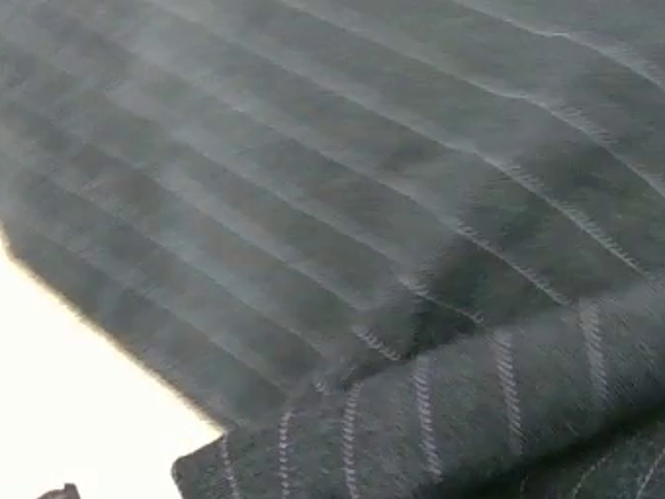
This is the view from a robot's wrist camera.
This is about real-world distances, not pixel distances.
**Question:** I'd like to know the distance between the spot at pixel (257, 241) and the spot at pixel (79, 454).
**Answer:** A straight line from the spot at pixel (257, 241) to the spot at pixel (79, 454) would be 78mm long.

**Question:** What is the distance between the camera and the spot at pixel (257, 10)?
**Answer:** The distance between the lens and the spot at pixel (257, 10) is 172mm.

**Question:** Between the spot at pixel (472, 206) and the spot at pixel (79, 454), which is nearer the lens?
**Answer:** For the spot at pixel (79, 454) versus the spot at pixel (472, 206), closer to the camera is the spot at pixel (472, 206).

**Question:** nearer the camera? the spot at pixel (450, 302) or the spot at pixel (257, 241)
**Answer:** Of the two, the spot at pixel (450, 302) and the spot at pixel (257, 241), the one nearest the camera is the spot at pixel (450, 302).

